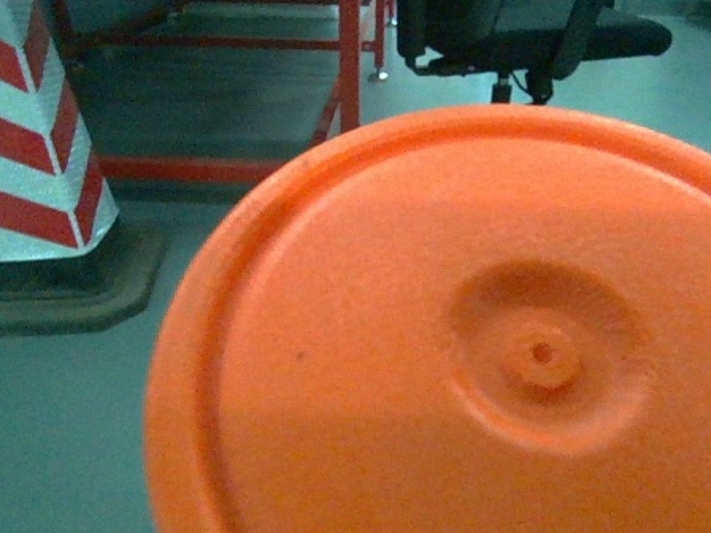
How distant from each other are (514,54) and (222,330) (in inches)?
53.98

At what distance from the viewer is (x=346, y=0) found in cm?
124.3

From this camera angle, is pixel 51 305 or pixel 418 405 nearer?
pixel 418 405

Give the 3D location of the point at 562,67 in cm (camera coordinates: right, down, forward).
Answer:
(43.2, -41.7, 132.3)

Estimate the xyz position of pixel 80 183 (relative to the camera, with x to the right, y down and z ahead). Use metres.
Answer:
(-0.481, -0.146, 1.145)

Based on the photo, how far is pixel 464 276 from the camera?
77 mm

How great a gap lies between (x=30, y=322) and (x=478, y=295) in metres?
1.177

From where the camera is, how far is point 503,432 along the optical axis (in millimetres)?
70

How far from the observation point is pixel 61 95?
1.117m

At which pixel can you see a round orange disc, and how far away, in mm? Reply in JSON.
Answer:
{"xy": [532, 395], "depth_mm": 71}

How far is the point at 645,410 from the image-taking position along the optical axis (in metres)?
0.071

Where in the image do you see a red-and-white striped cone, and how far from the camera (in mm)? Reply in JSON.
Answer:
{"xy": [15, 124], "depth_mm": 1044}

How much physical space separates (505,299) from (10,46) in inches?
44.37

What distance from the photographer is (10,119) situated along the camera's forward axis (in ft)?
3.414

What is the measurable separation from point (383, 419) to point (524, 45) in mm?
1377

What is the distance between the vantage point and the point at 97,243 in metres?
1.170

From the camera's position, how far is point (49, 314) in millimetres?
1114

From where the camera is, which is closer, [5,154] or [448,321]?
[448,321]
